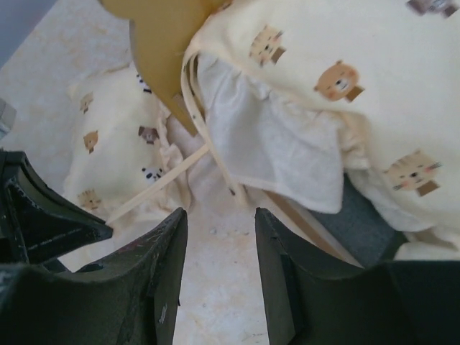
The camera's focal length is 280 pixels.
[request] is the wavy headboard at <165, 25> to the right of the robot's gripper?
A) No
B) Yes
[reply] A)
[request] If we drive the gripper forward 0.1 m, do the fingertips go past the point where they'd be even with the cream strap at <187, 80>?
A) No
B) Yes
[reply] A)
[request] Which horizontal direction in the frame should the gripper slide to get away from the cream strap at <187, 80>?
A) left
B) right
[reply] B)
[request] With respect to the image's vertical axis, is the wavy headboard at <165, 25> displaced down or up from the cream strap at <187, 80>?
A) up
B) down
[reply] A)
